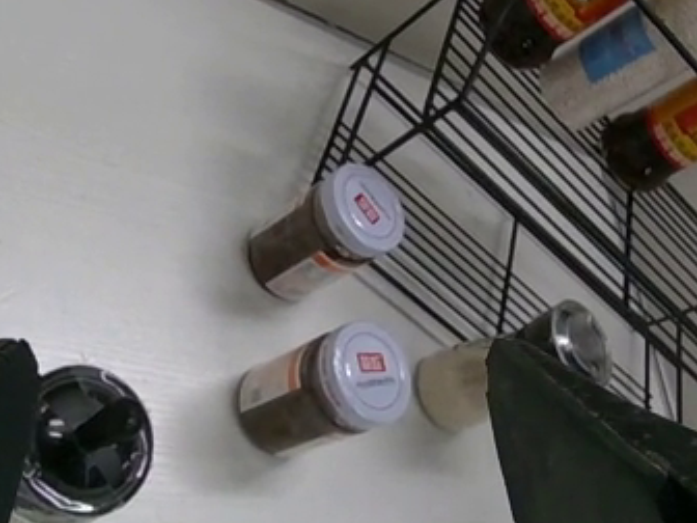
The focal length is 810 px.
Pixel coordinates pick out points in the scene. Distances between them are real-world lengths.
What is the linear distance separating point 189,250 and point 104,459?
22.7cm

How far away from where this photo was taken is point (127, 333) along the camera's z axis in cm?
46.8

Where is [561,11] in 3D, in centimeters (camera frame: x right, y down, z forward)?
(14.3, -16.9, 55.9)

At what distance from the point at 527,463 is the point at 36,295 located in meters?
0.369

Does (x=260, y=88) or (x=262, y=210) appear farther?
(x=260, y=88)

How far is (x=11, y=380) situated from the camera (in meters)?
0.130

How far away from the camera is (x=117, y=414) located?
0.316 metres

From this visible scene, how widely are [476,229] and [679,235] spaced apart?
13.74 inches

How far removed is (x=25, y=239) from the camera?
1.466 ft

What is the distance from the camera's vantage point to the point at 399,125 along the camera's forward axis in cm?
73.3

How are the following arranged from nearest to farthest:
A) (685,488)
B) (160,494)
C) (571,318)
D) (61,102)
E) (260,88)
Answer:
(685,488), (160,494), (61,102), (571,318), (260,88)

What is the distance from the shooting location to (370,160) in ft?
1.789

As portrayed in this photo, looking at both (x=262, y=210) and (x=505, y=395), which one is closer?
(x=505, y=395)

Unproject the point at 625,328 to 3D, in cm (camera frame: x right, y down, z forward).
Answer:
(28.7, 7.1, 86.6)

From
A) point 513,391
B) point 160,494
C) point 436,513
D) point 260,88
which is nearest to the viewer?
point 513,391

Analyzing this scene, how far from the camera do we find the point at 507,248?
0.772m

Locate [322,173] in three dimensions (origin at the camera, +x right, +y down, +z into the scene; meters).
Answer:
(-0.021, -0.068, 0.630)

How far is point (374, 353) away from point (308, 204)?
0.107 m

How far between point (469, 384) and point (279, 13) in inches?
13.55

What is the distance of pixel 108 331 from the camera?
0.461 metres

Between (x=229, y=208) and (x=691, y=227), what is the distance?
63.5cm

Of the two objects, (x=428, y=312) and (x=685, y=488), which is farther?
(x=428, y=312)

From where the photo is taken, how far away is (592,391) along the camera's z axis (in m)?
0.117
